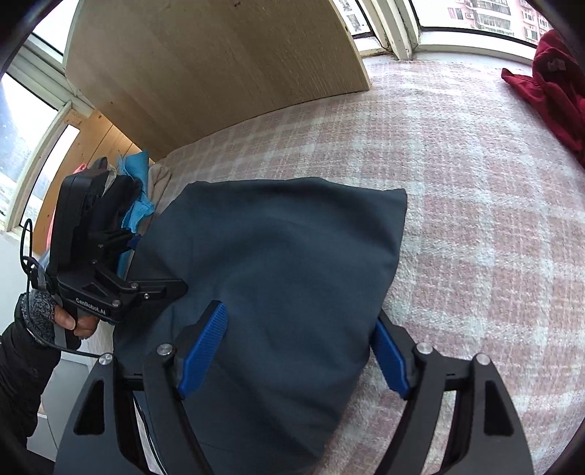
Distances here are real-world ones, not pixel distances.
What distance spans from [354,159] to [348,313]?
0.126 metres

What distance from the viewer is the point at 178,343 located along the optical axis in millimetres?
76

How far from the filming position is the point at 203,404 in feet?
0.367

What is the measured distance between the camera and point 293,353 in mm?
103

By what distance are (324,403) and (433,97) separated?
25.7cm

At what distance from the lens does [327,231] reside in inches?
5.09

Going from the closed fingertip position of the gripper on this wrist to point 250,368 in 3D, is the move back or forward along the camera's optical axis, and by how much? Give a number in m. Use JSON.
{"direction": "back", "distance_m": 0.024}

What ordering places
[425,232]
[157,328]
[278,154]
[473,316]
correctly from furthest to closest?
[278,154] → [157,328] → [425,232] → [473,316]

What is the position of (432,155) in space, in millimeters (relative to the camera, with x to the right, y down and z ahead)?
(104, -67, 137)

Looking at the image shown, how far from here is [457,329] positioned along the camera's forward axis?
96 mm

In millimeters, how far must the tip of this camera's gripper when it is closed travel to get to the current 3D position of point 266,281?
22

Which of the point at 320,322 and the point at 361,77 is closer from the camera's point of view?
the point at 320,322

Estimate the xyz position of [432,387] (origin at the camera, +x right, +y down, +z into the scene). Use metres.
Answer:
(0.044, 0.045, 0.050)

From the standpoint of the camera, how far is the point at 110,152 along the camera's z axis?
411 mm

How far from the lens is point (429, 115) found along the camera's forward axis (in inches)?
5.81

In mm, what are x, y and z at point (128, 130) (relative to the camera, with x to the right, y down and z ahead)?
(-398, -273, 381)

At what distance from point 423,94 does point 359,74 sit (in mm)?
69

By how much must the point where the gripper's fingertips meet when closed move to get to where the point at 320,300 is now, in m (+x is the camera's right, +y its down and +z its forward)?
(0.012, -0.009, -0.021)

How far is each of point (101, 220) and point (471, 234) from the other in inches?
16.35

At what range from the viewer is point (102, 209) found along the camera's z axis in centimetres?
24.3

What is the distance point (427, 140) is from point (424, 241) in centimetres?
8.7

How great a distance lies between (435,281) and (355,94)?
0.207m

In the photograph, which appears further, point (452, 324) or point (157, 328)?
point (157, 328)

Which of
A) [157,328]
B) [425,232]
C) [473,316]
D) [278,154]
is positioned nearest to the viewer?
[473,316]

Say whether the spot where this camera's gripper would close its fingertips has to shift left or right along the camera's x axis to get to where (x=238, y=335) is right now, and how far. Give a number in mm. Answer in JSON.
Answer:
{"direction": "left", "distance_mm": 31}

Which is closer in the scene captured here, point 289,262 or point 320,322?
point 320,322

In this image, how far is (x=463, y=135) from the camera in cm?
12.6
